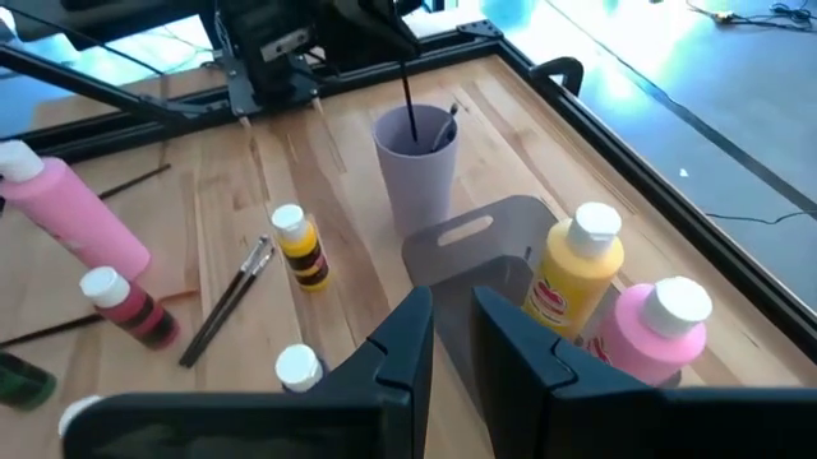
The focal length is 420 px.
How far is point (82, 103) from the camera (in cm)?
62.0
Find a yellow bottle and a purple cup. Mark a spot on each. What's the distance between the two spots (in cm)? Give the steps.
Yellow bottle: at (582, 256), depth ≈ 25.4 cm
Purple cup: at (415, 167), depth ≈ 35.0 cm
Gap in the image plane ≈ 12.4 cm
Depth gap = 35.0 - 25.4 = 9.6 cm
Straight-line distance = √(gap in the image plane² + depth gap²) = √(12.4² + 9.6²) = 15.7 cm
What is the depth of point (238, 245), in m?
0.453
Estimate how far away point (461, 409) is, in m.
0.339
